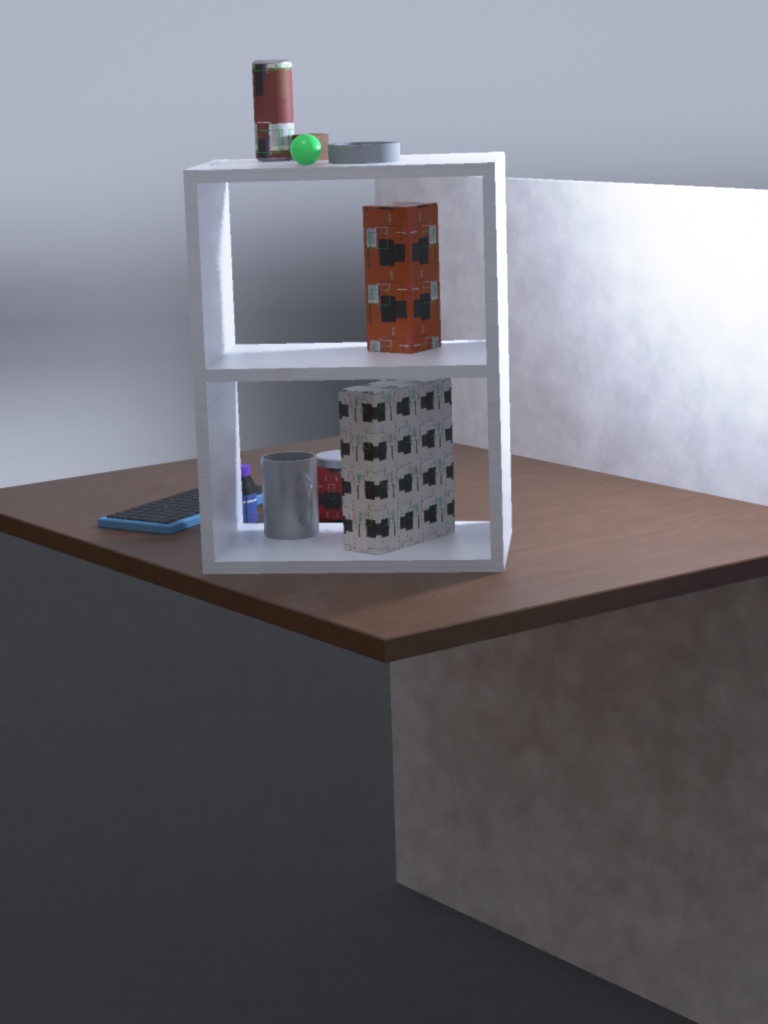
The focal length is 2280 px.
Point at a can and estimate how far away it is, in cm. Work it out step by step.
Location: (273, 109)
Opposite edges: (271, 60), (275, 161)
Size in the image = √((275 - 271)² + (161 - 60)²) = 101 px
True size ≈ 13.3 cm
Depth = focal length · true size / size in the image = 2280 · 13.3 / 101 = 300.2 cm
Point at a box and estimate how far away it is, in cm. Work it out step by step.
Location: (402, 277)
Opposite edges: (400, 202), (404, 353)
Size in the image = √((404 - 400)² + (353 - 202)²) = 151 px
True size ≈ 20.1 cm
Depth = focal length · true size / size in the image = 2280 · 20.1 / 151 = 303.5 cm
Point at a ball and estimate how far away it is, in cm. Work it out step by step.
Location: (305, 149)
Opposite edges: (290, 149), (320, 149)
Size in the image = 320 - 290 = 30 px
True size ≈ 3.9 cm
Depth = focal length · true size / size in the image = 2280 · 3.9 / 30 = 296.4 cm
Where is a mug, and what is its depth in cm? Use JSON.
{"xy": [290, 495], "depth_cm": 313.6}
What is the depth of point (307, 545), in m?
3.112
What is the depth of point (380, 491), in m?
3.025
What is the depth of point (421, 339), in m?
3.078
